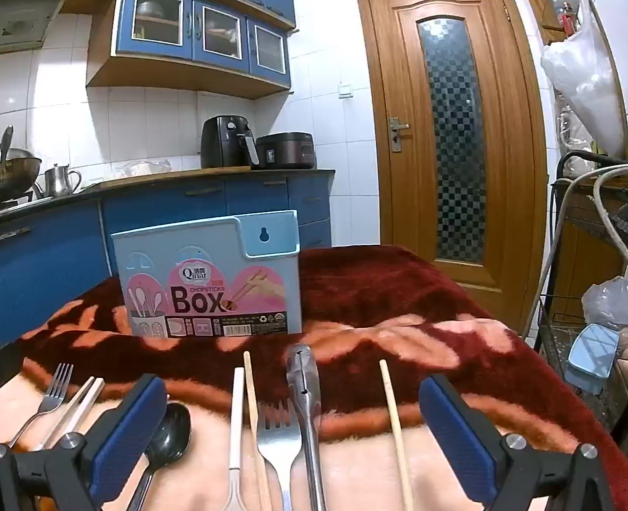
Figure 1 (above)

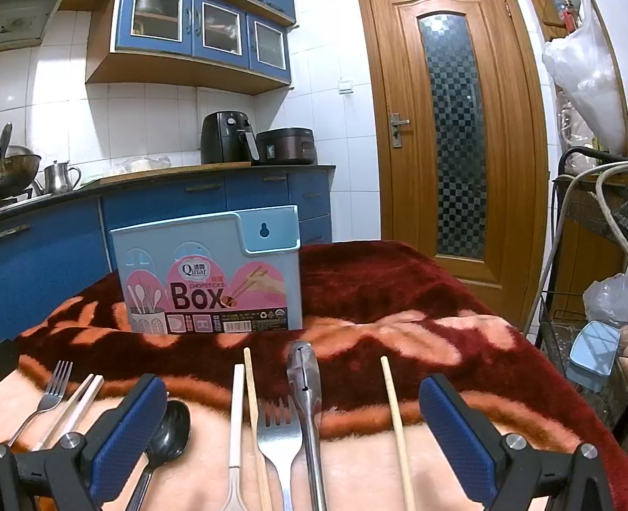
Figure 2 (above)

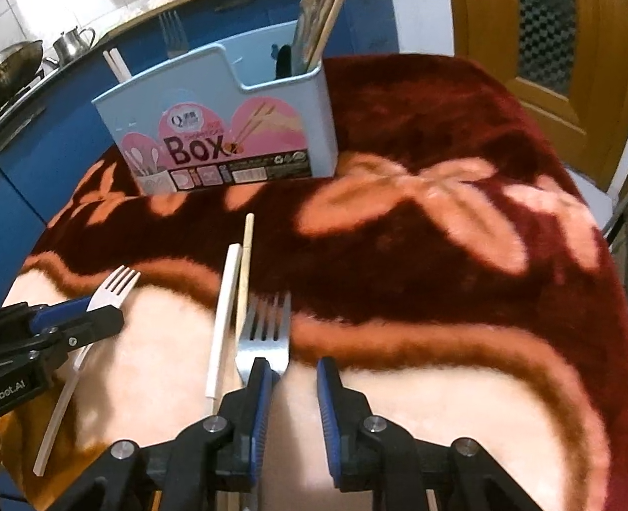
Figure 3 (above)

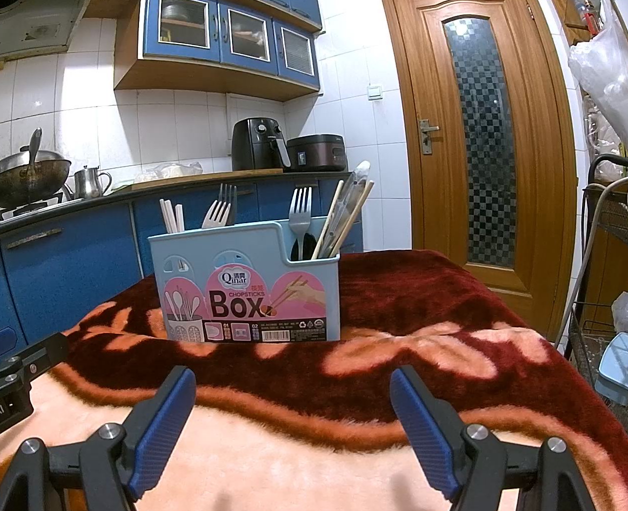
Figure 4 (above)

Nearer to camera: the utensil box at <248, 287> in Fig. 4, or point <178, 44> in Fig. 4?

Of the two, the utensil box at <248, 287> in Fig. 4 and point <178, 44> in Fig. 4, the one nearest the camera is the utensil box at <248, 287> in Fig. 4.

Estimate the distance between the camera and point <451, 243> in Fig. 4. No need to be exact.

The estimated depth of point <451, 243> in Fig. 4 from the camera is 145 centimeters.

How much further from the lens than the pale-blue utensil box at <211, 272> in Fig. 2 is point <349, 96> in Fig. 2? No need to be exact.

Point <349, 96> in Fig. 2 is more remote from the camera than the pale-blue utensil box at <211, 272> in Fig. 2 by 123 centimeters.

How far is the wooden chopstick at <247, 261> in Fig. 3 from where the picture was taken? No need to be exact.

The estimated depth of the wooden chopstick at <247, 261> in Fig. 3 from the camera is 17 centimeters.

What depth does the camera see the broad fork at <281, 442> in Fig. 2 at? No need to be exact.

The estimated depth of the broad fork at <281, 442> in Fig. 2 from the camera is 14 centimeters.

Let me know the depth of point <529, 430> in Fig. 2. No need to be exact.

The camera's distance to point <529, 430> in Fig. 2 comes out to 12 centimeters.

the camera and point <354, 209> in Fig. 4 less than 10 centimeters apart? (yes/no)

no

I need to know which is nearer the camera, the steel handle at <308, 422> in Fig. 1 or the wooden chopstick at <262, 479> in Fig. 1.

Of the two, the steel handle at <308, 422> in Fig. 1 and the wooden chopstick at <262, 479> in Fig. 1, the one nearest the camera is the wooden chopstick.

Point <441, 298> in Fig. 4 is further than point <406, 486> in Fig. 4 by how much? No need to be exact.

The depth of point <441, 298> in Fig. 4 minus the depth of point <406, 486> in Fig. 4 comes out to 22 centimeters.

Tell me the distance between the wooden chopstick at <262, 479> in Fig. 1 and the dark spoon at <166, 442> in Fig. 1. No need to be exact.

From the wooden chopstick at <262, 479> in Fig. 1 to the dark spoon at <166, 442> in Fig. 1 it is 6 centimeters.

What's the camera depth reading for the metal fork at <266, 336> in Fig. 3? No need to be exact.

As far as I can tell, the metal fork at <266, 336> in Fig. 3 is 14 centimeters from the camera.

